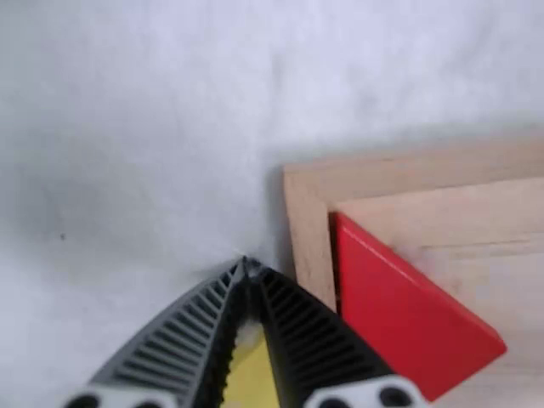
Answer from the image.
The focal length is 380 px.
Q: Compared with the surface at column 265, row 76, is the red triangle near column 399, row 307 closer to the camera? Yes or no?
A: No.
Q: Is the surface at column 40, row 18 less than 20 centimetres away from where the picture was taken? Yes or no?
A: Yes.
Q: Work out how far the surface at column 226, row 291 is from the camera's viewpoint. Give it in cm. Roughly is fine.
A: 11 centimetres.
Q: Checking: how far is the surface at column 135, row 255 from my camera right now, in cm? Roughly is fine.
A: 12 centimetres.
Q: How far does the camera sit from the surface at column 218, row 216, in cm? Roughly is fine.
A: 11 centimetres.
